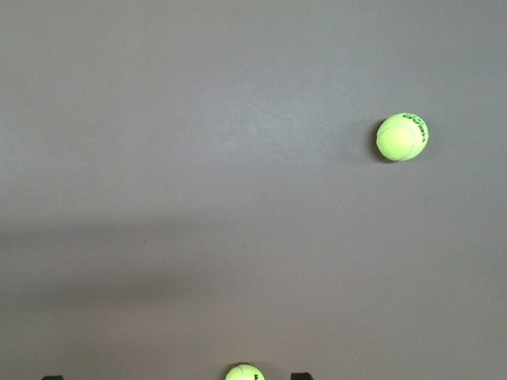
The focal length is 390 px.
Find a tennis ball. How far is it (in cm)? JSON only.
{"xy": [403, 134], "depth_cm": 54.0}
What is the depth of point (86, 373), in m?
0.676
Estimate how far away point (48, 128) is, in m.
0.591
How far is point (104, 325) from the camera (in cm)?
65.6
